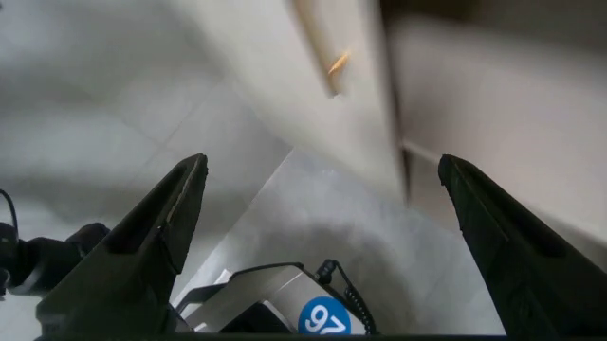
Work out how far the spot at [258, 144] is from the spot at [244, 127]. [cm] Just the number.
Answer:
7.9
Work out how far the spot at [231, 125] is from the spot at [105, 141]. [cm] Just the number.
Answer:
27.9
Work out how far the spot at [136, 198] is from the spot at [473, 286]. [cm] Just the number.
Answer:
78.0
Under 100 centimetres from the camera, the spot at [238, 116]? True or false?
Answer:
true
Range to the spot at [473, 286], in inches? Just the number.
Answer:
26.6
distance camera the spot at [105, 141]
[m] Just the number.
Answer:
0.590
